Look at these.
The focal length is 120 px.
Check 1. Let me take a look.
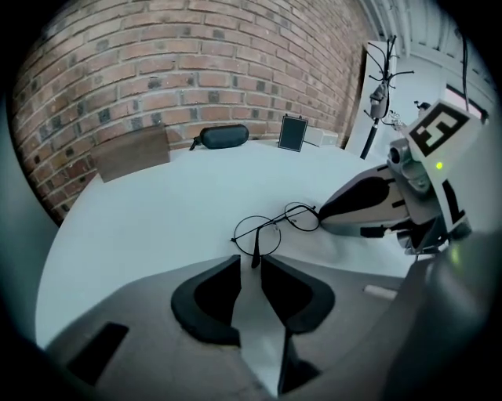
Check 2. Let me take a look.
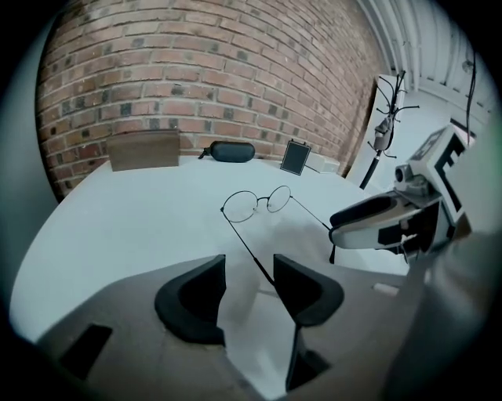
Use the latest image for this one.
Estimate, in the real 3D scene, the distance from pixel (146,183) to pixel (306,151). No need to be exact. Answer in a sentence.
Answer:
It comes to 19 inches.
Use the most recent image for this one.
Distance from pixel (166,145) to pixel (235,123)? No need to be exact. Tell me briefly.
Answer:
Just about 11 inches.
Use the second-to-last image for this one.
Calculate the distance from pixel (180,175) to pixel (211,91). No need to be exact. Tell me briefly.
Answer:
approx 13 inches
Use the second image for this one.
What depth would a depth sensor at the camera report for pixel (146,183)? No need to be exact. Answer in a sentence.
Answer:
I'd say 8 inches.
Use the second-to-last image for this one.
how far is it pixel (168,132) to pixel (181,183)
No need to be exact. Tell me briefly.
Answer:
Estimated: 10 inches.
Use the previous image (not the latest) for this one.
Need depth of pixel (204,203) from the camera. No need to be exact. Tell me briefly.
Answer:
About 7 inches from the camera.
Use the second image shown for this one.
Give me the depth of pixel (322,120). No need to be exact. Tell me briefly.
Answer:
Roughly 24 inches.
